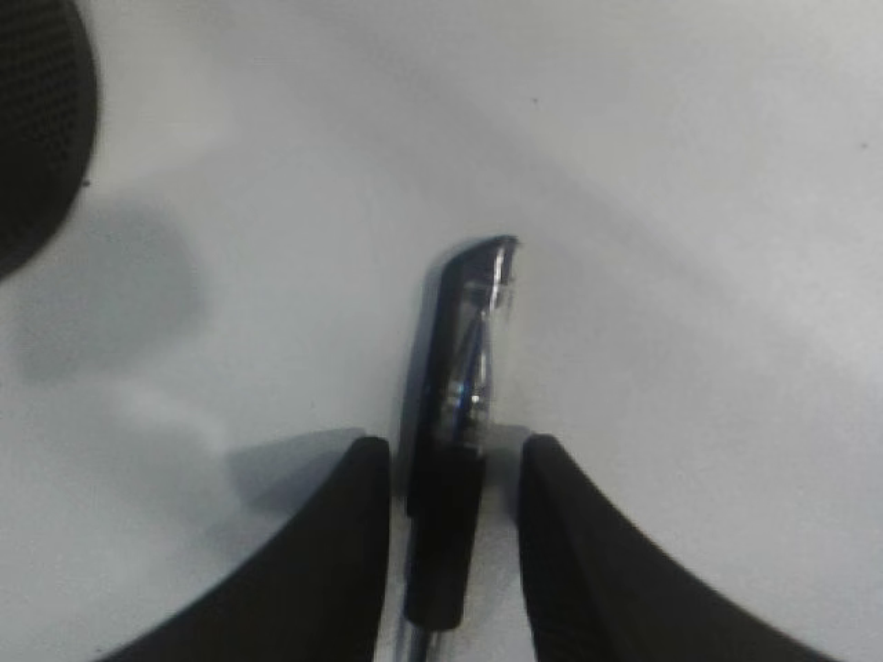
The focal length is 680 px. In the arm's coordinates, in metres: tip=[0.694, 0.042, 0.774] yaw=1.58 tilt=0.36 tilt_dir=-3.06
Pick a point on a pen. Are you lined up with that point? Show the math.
Pen: at (462, 415)
Spot straight below the gripper: (455, 486)
Gap right in the picture ~ 0.001 m
Gap up in the picture ~ 0.013 m
Picture right, in the arm's axes = (cos(yaw), sin(yaw)) = (cos(1.58), sin(1.58)) = (-0.009, 1.000)
Picture up, in the arm's axes = (-sin(yaw), cos(yaw)) = (-1.000, -0.009)
Move = gap right * picture right + gap up * picture up = 0.001 * (-0.009, 1.000) + 0.013 * (-1.000, -0.009) = (-0.013, 0.001) m
Target = tip + move = (0.694, 0.042) + (-0.013, 0.001) = (0.681, 0.043) m
Length of the move = sqrt((-0.013)**2 + 0.001**2) = 0.013 m
Lined up (within 0.02 m)? 0.013 < 0.02, so yes
